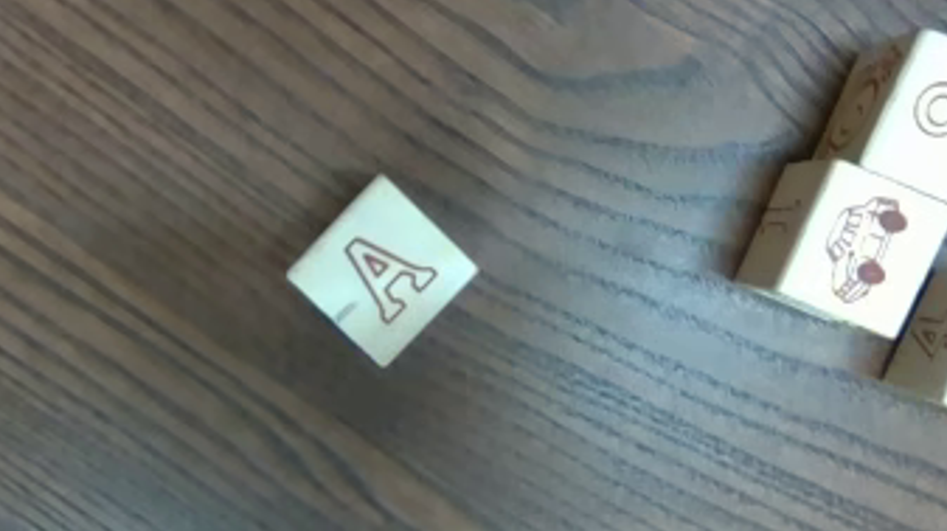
If the photo were rotated 90 degrees clockwise, would the cream cube at column 380, row 273 appear below or above the lettered cube at column 850, row 237?
A) above
B) below
A
If someone at the camera is told to take the rightmost of the two, which do they pick, the lettered cube at column 850, row 237 or the cream cube at column 380, row 273?
A) the lettered cube
B) the cream cube
A
